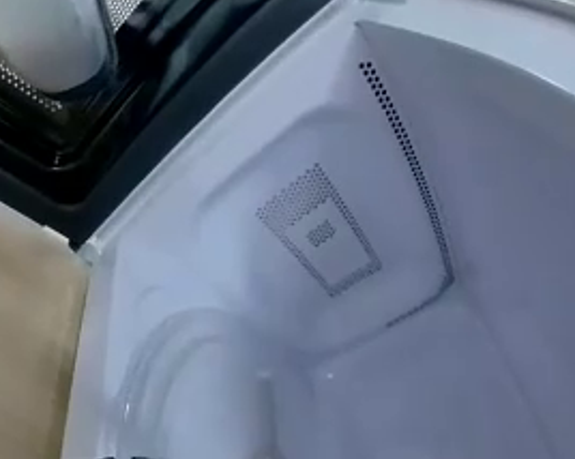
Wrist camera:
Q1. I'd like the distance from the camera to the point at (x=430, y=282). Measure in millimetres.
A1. 302 millimetres

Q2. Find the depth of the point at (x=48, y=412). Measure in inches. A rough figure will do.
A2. 4 inches

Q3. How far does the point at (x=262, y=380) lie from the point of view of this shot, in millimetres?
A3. 240 millimetres

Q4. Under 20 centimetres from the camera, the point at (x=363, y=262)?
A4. no

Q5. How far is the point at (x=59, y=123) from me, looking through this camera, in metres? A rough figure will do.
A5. 0.16 metres

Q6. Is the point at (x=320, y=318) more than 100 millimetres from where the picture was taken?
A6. yes

